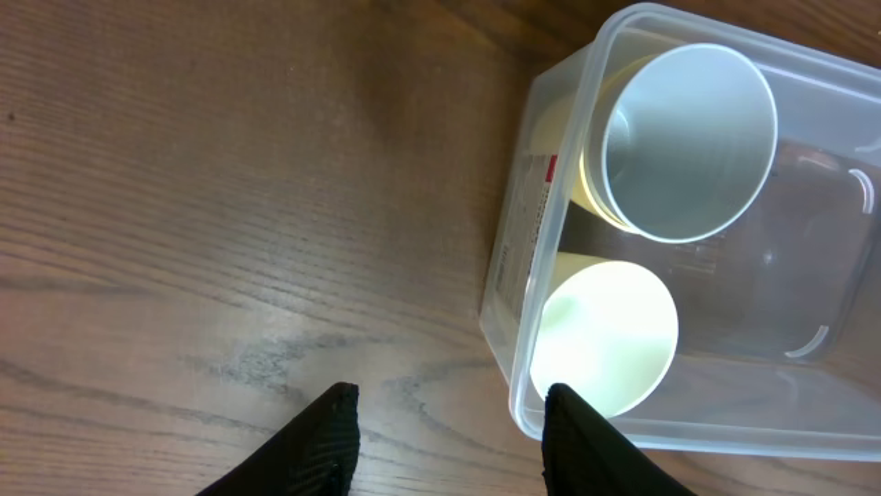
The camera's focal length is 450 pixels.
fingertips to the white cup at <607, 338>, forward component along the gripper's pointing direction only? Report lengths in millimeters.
That'd be 100 mm.
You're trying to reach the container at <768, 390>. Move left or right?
It's right for the container at <768, 390>.
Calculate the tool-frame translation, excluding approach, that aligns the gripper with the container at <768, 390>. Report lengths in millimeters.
Move the gripper 261 mm to the right and 183 mm down.
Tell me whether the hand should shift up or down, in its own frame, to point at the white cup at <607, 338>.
In the gripper's frame, pointing straight at the white cup at <607, 338> requires the gripper to move down.
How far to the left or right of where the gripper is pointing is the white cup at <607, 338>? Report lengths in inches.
3.1 in to the right, approximately.
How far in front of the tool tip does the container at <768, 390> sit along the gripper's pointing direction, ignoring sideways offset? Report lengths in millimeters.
201 mm or so.
